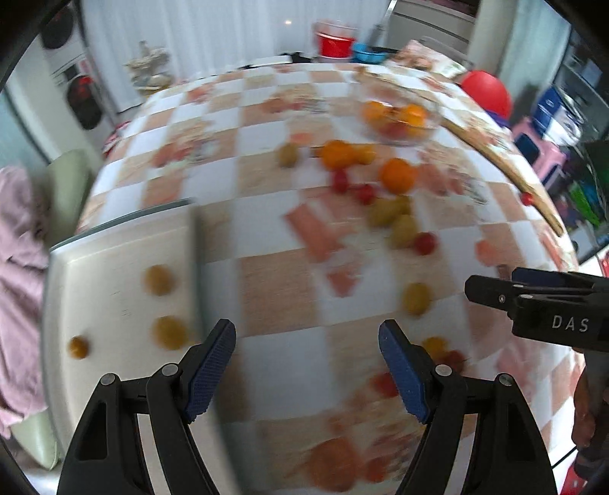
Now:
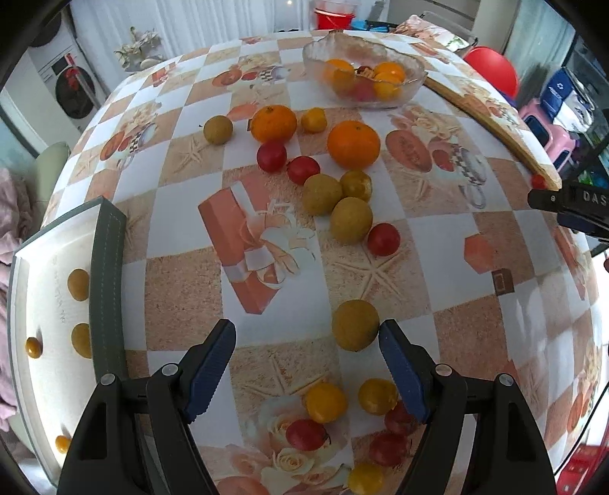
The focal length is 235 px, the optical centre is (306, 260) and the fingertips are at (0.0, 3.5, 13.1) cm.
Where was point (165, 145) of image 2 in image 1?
[231, 161]
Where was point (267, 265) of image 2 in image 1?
[348, 262]
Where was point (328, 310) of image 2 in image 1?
[395, 293]
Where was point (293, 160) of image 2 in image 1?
[360, 186]
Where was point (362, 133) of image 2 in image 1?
[405, 168]
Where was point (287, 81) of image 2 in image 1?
[331, 115]
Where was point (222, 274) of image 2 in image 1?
[312, 269]
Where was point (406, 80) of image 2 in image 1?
[427, 121]
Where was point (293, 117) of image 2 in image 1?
[351, 150]
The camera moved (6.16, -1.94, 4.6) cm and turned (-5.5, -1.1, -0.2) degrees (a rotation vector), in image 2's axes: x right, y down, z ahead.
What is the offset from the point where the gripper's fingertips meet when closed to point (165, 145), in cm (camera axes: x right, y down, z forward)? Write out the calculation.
Same point in image 1: (231, 161)
Lens distortion: too large to triangulate
Depth by eye ≈ 18.5 cm
Right of the camera ≈ -14.3 cm
Down from the camera ≈ -11.6 cm
Offset = (right, down, depth) - fingertips = (-14.3, -11.6, 18.5) - (0.0, 3.5, 13.1) = (-14.3, -15.1, 5.4) cm
If I closed now, would that point be between the fingertips? no
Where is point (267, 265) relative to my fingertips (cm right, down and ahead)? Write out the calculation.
Same point in image 1: (348, 262)
Lens distortion: small
Without the rotation = (348, 262) rotated by (5.5, 1.1, 0.2) degrees = (353, 240)
Parallax in x = 353 - 267 = 86 px
Pixels from centre = 353 - 306 = 47 px
Depth = (focal length · move right - pixels from centre · move ahead) / parallax = (235 · 6.16 - 47 · 4.6) / 86 = (1447.6 - 216.2) / 86 = 1231.4 / 86 = 14.3 cm
Right of the camera = (x - centre x) · depth / focal length = (267 - 306) · 14.3 / 235 = -2.4 cm
Down from the camera = (y - centre y) · depth / focal length = (265 - 260) · 14.3 / 235 = 0.3 cm
Offset = (right, down, depth) - fingertips = (-2.4, 0.3, 14.3) - (0.0, 3.5, 13.1) = (-2.4, -3.2, 1.2) cm
If I closed now, would that point be between the fingertips? no
